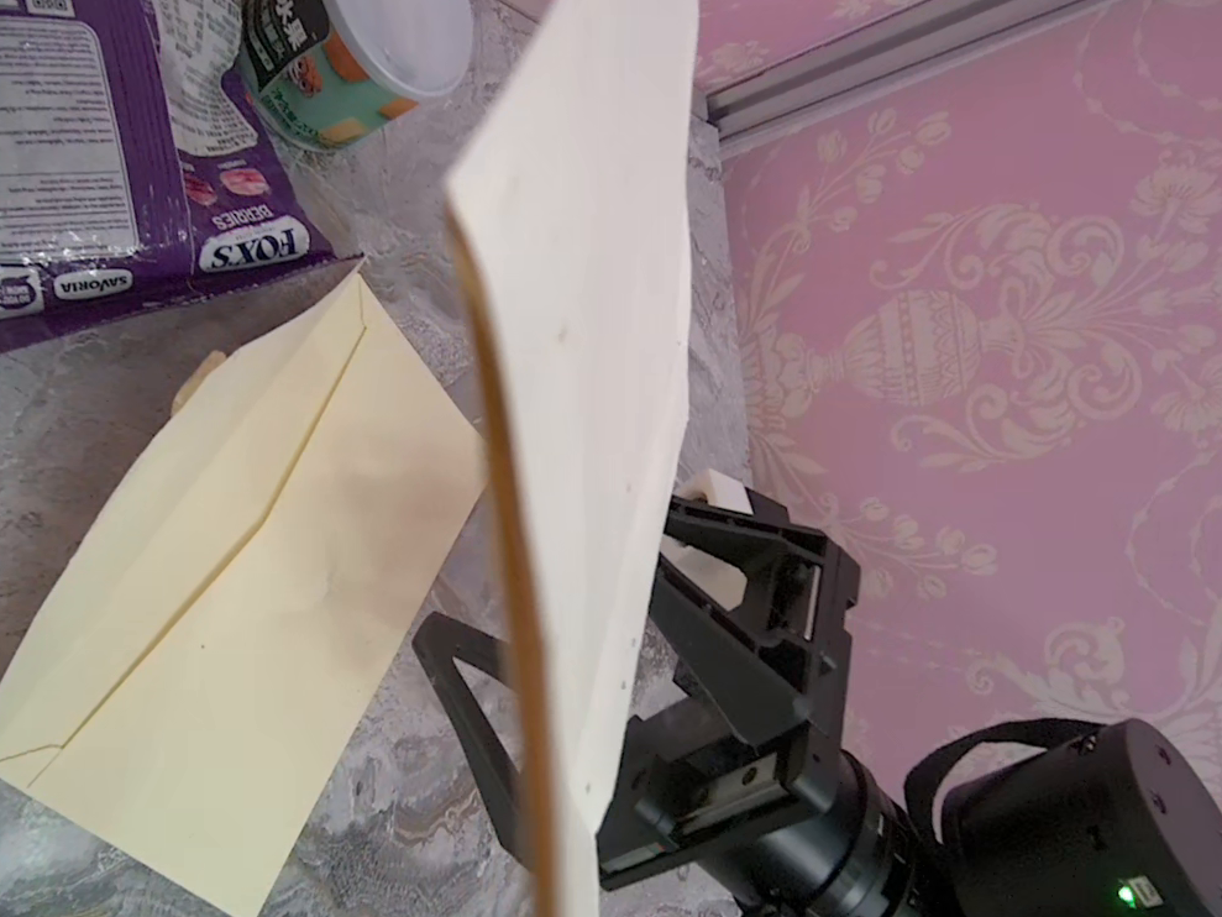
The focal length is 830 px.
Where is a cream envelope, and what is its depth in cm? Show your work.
Pixel: (247, 600)
Edges: (106, 841), (388, 314)
Apparent size = sqrt((388 - 106)^2 + (841 - 314)^2) = 598 px
Real size ≈ 22.0 cm
Distance = focal length * real size / apparent size = 830 * 22.0 / 598 = 30.5 cm
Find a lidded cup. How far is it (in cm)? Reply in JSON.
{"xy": [361, 26], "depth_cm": 28.8}
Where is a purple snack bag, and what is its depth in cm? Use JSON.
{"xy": [69, 74], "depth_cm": 24.3}
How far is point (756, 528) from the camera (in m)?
0.241
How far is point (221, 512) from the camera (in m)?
0.306
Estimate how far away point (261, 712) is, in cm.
31.2
